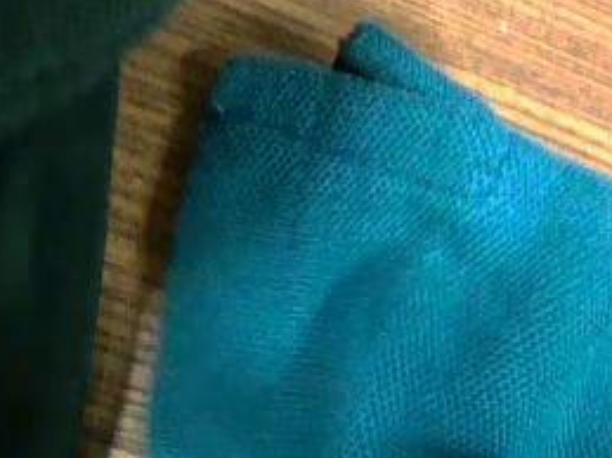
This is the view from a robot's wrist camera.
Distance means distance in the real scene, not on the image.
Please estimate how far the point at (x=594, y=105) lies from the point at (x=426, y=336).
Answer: 0.054 meters
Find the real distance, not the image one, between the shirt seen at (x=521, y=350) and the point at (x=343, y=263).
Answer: 0.027 meters
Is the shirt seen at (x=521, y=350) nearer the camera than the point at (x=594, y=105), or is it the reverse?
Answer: the shirt seen at (x=521, y=350)
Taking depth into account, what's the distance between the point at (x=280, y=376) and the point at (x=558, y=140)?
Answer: 0.061 meters
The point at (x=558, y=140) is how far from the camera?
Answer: 0.125 meters
